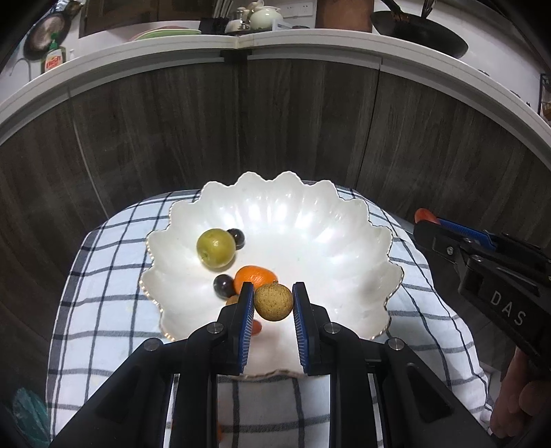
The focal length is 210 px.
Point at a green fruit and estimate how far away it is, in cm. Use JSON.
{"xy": [216, 248], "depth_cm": 23.9}
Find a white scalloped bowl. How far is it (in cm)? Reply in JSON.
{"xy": [310, 221], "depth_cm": 31.4}
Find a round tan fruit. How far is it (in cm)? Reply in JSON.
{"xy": [274, 302], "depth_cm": 10.4}
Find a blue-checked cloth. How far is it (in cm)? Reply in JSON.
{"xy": [100, 310], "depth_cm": 20.1}
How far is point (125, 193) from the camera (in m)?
0.398
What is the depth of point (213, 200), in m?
0.299
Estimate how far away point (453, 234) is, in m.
0.094
